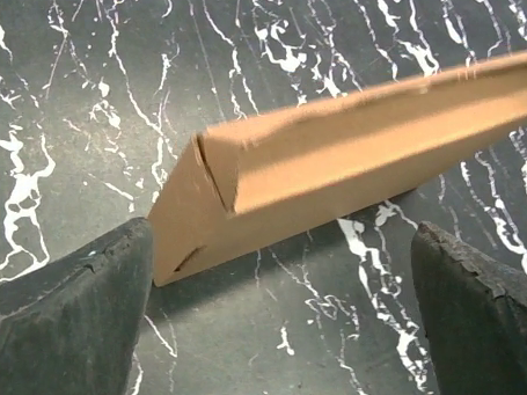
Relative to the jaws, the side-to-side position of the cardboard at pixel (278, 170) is 0.1cm left.
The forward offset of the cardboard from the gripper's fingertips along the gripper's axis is 2.6cm.
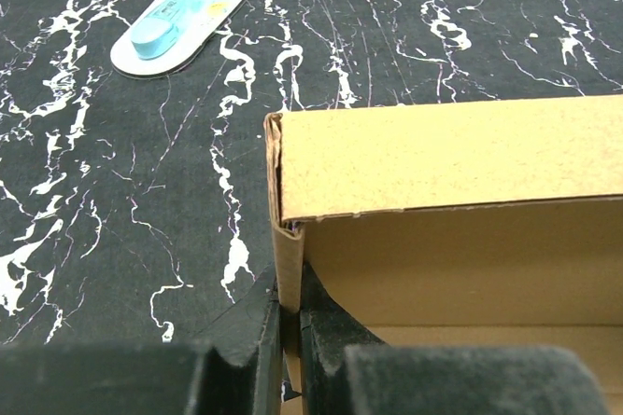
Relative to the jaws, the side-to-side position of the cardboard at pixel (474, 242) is 6.2cm right.
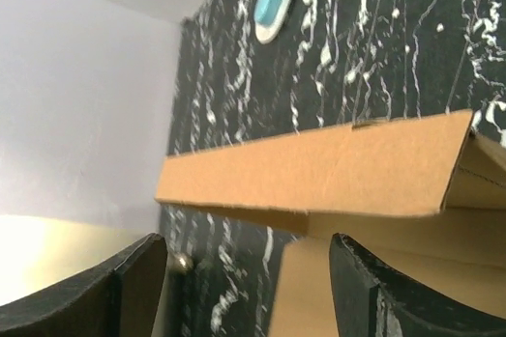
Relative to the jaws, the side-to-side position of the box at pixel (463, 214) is 11.9cm right.
